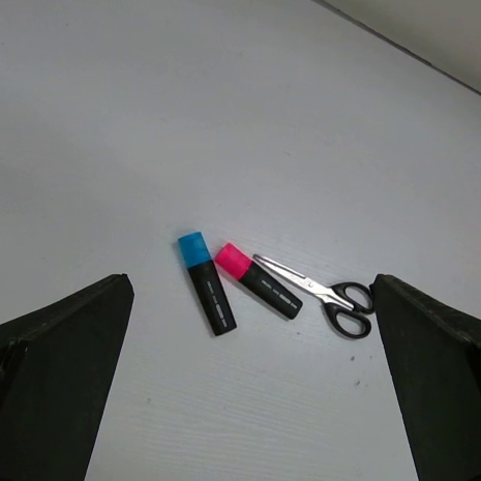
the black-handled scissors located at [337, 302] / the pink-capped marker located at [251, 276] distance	0.11 metres.
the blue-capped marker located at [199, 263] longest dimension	0.10 metres.
